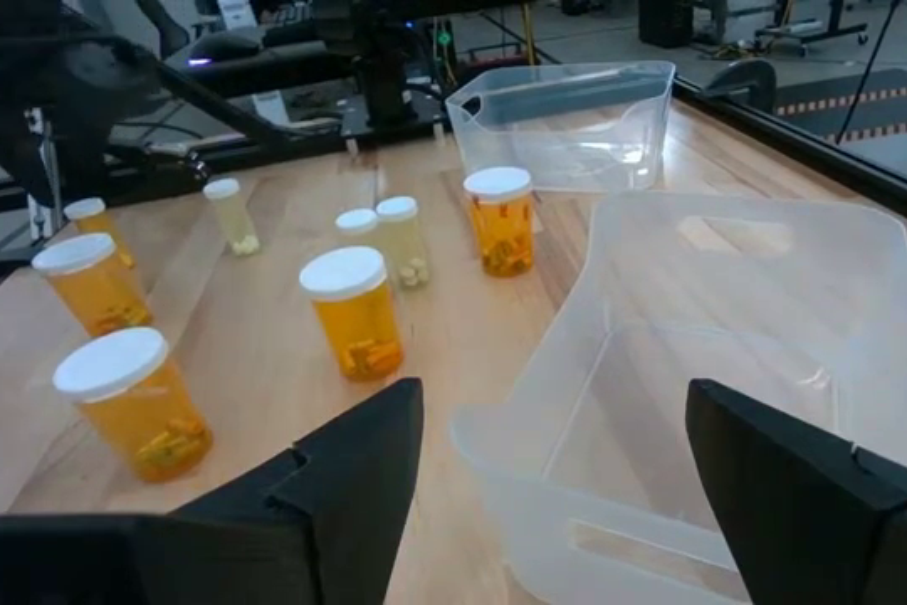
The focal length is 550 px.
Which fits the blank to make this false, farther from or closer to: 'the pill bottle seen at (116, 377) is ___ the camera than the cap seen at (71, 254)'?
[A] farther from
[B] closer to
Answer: [A]
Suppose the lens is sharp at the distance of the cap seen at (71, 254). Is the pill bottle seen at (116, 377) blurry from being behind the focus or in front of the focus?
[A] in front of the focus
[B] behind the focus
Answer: [A]
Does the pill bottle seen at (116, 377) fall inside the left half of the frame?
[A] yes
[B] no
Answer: [A]
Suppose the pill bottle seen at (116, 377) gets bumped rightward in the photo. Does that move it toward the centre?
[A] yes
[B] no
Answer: [A]
